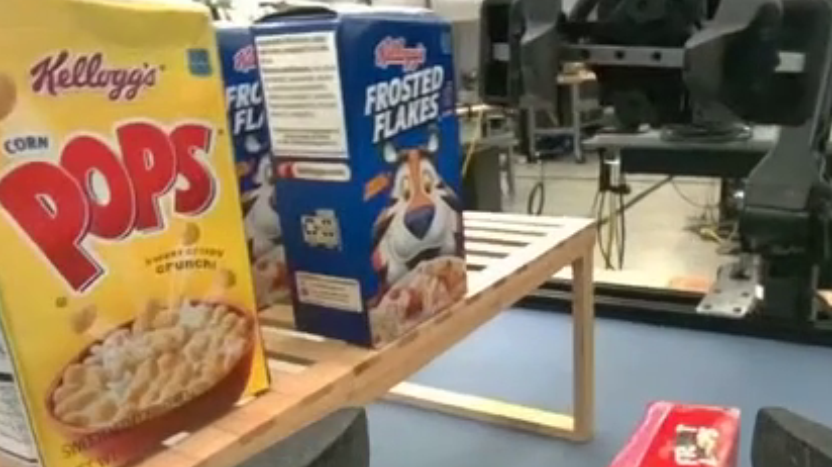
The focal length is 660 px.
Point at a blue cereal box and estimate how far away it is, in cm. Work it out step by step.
Location: (358, 63)
Edges: (348, 9), (393, 338)
Apparent size = √((393 − 348)² + (338 − 9)²) = 332 px
True size ≈ 11.9 cm
Depth = focal length × true size ÷ apparent size = 660 × 11.9 ÷ 332 = 23.7 cm
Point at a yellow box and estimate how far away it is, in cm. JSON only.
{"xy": [39, 94], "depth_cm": 15.0}
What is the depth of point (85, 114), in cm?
16.0
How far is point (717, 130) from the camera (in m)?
1.088
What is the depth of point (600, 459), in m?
0.479
